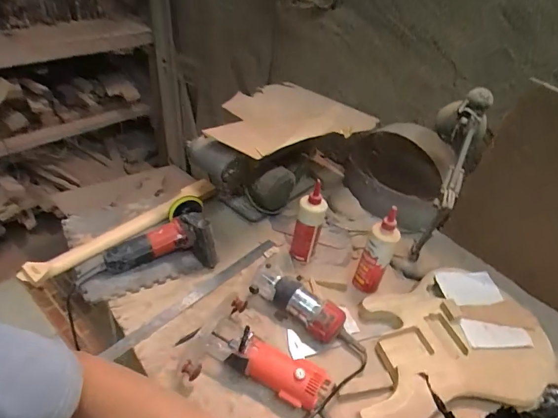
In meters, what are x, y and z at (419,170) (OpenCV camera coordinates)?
(0.483, -0.133, 1.317)

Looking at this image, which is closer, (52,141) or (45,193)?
(52,141)

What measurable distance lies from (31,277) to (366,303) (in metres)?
0.72

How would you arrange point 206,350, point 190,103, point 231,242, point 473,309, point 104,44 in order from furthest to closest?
point 190,103 → point 104,44 → point 231,242 → point 473,309 → point 206,350

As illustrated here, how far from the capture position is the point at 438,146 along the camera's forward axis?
1203mm

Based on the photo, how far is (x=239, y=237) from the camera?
104.9cm

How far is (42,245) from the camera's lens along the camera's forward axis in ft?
5.47

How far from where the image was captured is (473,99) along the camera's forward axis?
2.780 feet

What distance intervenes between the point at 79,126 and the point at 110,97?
0.25m

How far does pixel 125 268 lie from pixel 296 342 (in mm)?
430

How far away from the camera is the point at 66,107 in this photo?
5.281ft

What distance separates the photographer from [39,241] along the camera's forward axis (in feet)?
5.45

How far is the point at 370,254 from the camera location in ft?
2.93

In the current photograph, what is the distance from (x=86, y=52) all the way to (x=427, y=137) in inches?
46.61

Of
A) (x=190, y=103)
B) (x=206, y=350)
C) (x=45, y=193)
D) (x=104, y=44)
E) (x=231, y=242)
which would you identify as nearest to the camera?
(x=206, y=350)

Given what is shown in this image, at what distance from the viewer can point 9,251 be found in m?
1.64

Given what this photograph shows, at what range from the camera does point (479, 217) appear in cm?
109.0

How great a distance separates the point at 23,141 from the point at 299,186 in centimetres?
102.8

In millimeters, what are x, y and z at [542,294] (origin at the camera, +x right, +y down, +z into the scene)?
(725, 235, 1055)

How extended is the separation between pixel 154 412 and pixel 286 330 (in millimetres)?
533

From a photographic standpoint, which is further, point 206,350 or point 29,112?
point 29,112

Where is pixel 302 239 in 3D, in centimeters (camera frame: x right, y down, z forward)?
(5.8, 7.6, 95.1)

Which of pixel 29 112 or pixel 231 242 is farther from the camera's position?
pixel 29 112
